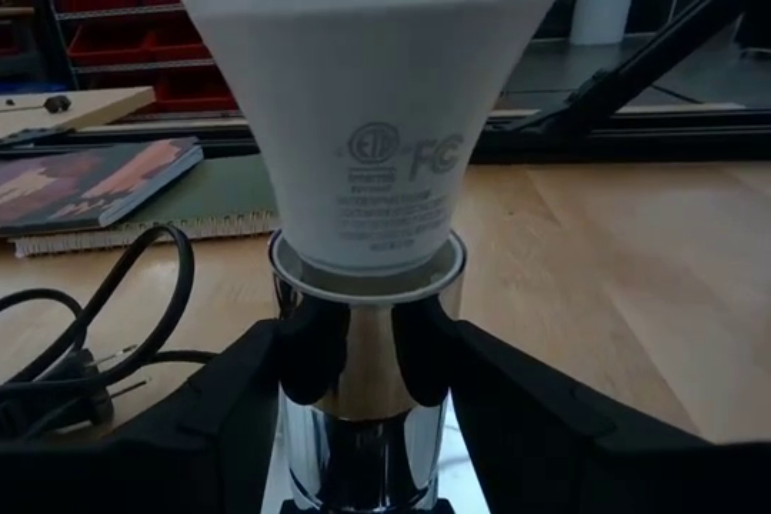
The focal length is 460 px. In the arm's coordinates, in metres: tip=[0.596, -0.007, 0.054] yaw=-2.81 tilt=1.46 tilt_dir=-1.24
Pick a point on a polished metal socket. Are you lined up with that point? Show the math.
Polished metal socket: at (359, 414)
Going straight down, the gripper lands at: (365, 492)
Offset right in the picture ≈ -0.003 m
Offset up in the picture ≈ -0.020 m (as if seen from straight overhead; perspective puts the point's pixel above the landing spot)
Picture right, in the arm's axes = (cos(yaw), sin(yaw)) = (cos(-2.81), sin(-2.81)) = (-0.946, -0.326)
Picture up, in the arm's axes = (-sin(yaw), cos(yaw)) = (0.326, -0.946)
Move = offset right · picture right + offset up · picture up = -0.003 · (-0.946, -0.326) + (-0.020) · (0.326, -0.946) = (-0.004, 0.020) m
New position = tip + move = (0.596, -0.007) + (-0.004, 0.020) = (0.592, 0.013) m
Length of the move = √((-0.004)² + 0.020²) = 0.02040 m
Lined up (within 0.02 m)? 0.02040 ≥ 0.02, so no
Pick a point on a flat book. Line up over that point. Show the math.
Flat book: at (30, 186)
Going straight down, the gripper lands at: (365, 492)
Offset right in the picture ≈ -0.221 m
Offset up in the picture ≈ 0.231 m
Picture right, in the arm's axes = (cos(yaw), sin(yaw)) = (cos(-2.81), sin(-2.81)) = (-0.946, -0.326)
Picture up, in the arm's axes = (-sin(yaw), cos(yaw)) = (0.326, -0.946)
Move = offset right · picture right + offset up · picture up = -0.221 · (-0.946, -0.326) + 0.231 · (0.326, -0.946) = (0.284, -0.146) m
New position = tip + move = (0.596, -0.007) + (0.284, -0.146) = (0.880, -0.153) m
Length of the move = √(0.284² + (-0.146)²) = 0.319 m
Already lined up (within 0.02 m)? 0.319 ≥ 0.02, so no
